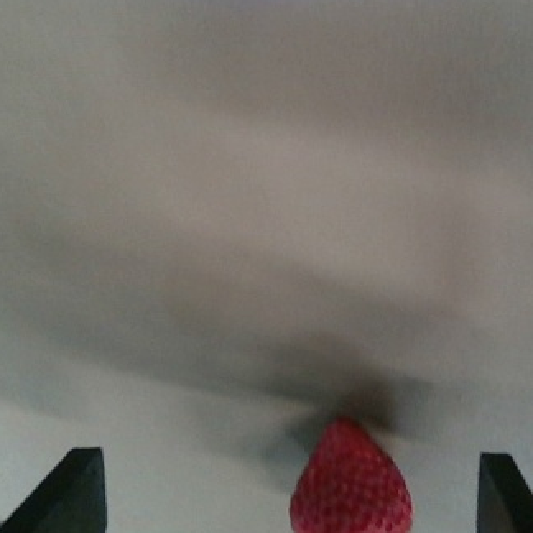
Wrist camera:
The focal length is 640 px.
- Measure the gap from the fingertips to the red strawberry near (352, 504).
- ~17 millimetres
